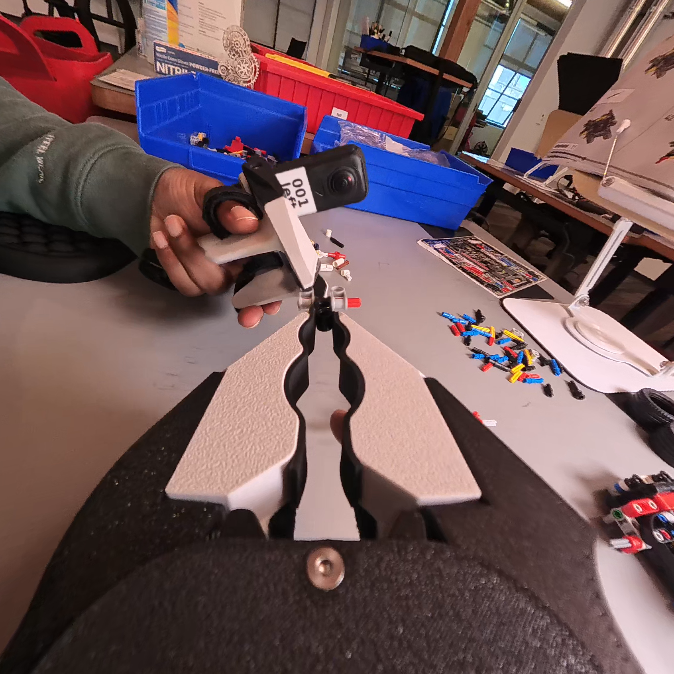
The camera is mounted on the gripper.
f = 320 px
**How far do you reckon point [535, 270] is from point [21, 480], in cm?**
72.1 centimetres

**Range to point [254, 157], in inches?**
8.5 inches

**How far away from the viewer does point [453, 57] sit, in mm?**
3868 millimetres

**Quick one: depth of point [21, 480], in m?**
0.147 metres

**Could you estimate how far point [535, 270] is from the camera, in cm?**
61.1 centimetres

